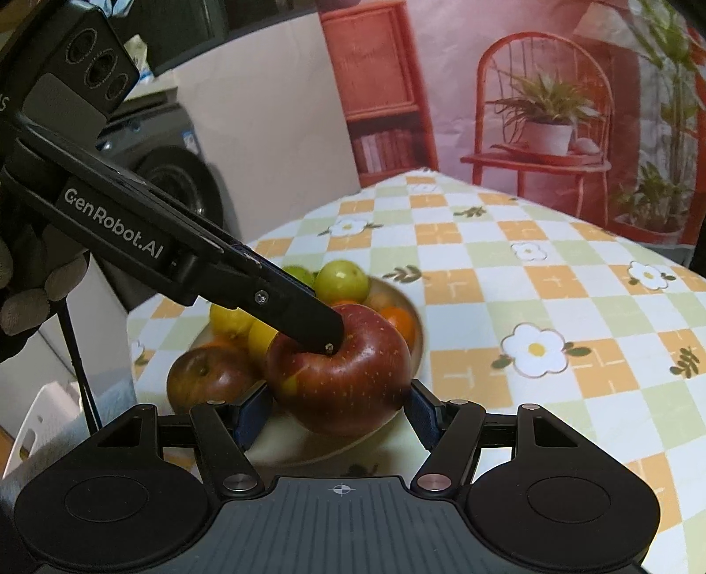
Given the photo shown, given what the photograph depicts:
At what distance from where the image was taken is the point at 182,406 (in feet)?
0.58

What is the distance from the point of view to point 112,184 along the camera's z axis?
65 mm

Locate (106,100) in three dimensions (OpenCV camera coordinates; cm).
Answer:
(-12.1, -10.9, 11.3)

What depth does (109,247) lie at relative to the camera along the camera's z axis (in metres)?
0.07

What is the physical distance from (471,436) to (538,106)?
86.9cm

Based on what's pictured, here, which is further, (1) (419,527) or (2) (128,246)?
(2) (128,246)

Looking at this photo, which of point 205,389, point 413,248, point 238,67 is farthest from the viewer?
point 238,67

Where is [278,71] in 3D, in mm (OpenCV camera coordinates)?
(-208, -813, 901)

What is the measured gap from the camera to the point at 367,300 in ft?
0.86

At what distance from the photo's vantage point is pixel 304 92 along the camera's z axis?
94.0 cm

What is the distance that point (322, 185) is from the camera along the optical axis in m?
1.16

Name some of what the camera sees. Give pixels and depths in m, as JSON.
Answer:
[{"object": "red apple", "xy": [342, 373], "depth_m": 0.117}, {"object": "fruit bowl", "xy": [407, 309], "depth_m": 0.251}]

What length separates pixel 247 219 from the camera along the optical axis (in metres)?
1.31

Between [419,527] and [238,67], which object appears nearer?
[419,527]

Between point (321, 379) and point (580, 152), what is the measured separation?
3.054ft

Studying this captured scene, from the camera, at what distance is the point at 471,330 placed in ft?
0.82

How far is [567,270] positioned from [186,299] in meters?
0.34

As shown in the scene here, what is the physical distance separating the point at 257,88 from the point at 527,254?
3.550 ft
